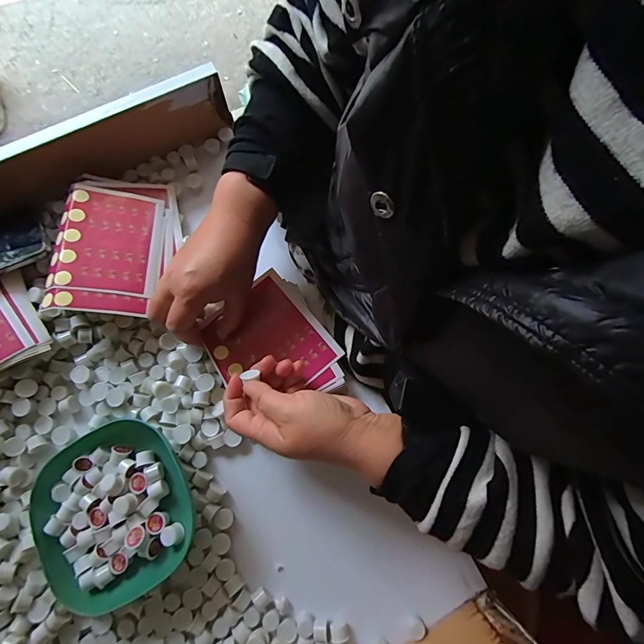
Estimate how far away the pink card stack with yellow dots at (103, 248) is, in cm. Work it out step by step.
Edges: (54, 245), (182, 245)
Actual span ~ 12.9 cm
Span in the image = 182 - 54 = 128 px
Focal length ~ 360 px
Distance = focal length * actual span / span in the image = 360 * 12.9 / 128 = 36.3 cm
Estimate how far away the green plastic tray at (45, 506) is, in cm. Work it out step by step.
Edges: (80, 437), (150, 591)
Actual span ~ 14.7 cm
Span in the image = sqrt((150 - 80)**2 + (591 - 437)**2) = 169 px
Distance = focal length * actual span / span in the image = 360 * 14.7 / 169 = 31.3 cm
